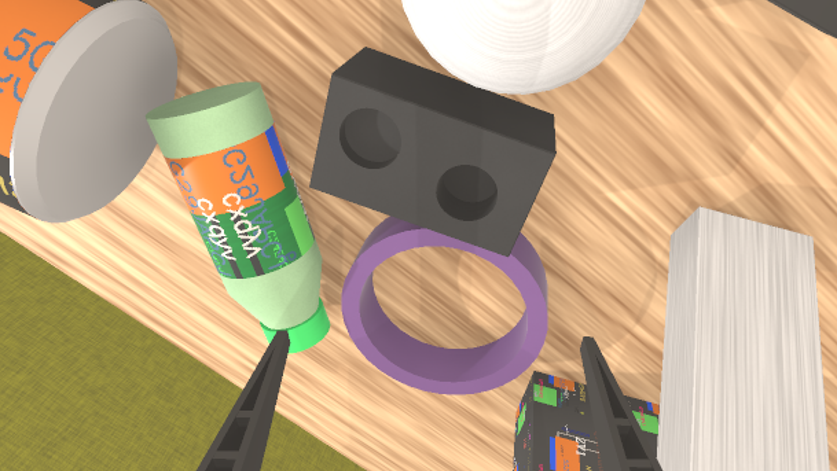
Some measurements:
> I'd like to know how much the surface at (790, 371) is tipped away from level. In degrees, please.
60 deg
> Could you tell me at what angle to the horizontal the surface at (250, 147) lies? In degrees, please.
58 deg
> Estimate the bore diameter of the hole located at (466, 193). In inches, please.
0.9 inches
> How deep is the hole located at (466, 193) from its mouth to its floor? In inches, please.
0.6 inches
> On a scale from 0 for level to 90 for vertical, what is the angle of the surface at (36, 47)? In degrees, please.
49 deg
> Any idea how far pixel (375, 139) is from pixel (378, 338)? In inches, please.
4.3 inches
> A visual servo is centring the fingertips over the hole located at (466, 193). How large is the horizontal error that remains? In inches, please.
0.3 inches
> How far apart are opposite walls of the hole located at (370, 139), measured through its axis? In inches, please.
0.9 inches
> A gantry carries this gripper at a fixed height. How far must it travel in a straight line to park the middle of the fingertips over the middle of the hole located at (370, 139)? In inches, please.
1.7 inches
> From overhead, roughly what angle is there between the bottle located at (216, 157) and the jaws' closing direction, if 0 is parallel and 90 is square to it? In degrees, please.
77 deg
